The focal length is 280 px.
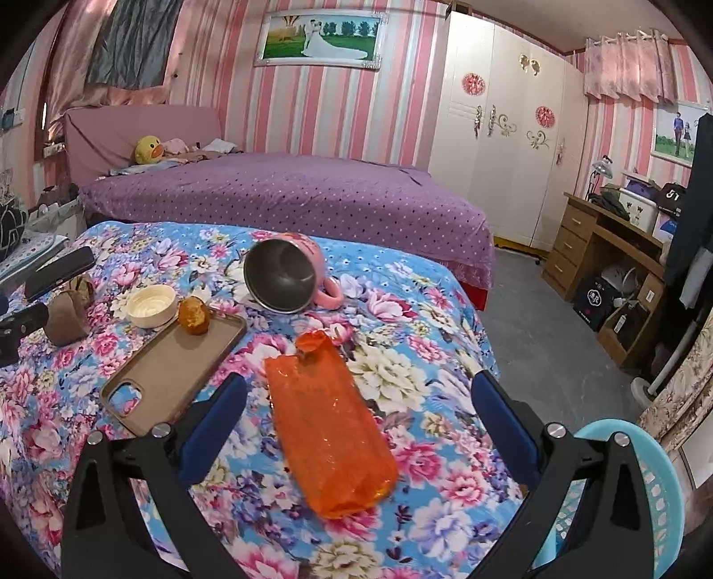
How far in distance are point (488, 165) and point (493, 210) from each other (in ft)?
1.379

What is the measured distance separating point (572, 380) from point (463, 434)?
1181 millimetres

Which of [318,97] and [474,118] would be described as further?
[318,97]

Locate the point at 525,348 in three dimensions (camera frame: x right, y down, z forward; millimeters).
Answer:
(772, 256, 1071)

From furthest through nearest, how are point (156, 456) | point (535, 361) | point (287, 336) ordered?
point (535, 361)
point (287, 336)
point (156, 456)

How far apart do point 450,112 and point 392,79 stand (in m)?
0.854

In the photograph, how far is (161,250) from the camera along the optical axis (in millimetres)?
336

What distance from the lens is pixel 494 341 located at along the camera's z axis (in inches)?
43.12

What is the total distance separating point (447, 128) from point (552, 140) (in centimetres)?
107.9

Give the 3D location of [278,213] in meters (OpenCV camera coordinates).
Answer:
(-0.278, -0.278, 0.913)

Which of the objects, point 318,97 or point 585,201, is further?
point 318,97

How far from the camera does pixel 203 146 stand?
6.997 feet

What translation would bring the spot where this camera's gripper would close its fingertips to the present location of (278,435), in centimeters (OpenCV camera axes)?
(-5.4, 5.9, 3.2)

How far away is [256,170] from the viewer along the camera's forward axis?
1166 millimetres

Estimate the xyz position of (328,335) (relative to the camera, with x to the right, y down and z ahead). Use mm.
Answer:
(-26, 39, 246)

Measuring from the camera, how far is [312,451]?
150mm

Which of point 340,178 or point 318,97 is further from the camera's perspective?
point 318,97

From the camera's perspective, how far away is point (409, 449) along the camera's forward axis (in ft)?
0.527

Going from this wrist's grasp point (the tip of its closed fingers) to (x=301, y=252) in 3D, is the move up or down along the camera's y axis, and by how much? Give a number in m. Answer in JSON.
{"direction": "up", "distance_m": 0.073}

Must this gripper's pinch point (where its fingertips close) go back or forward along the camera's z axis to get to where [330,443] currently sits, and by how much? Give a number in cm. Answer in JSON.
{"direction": "forward", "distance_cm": 2.7}

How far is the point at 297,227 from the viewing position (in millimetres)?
936

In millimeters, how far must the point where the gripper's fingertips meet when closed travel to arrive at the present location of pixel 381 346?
110

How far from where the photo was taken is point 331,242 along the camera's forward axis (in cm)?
40.9

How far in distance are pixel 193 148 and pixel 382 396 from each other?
8.981 ft

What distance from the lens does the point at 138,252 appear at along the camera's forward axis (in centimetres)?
32.6

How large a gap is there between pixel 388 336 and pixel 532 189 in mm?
2580

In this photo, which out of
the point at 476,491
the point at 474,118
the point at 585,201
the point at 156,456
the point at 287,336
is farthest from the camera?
the point at 474,118
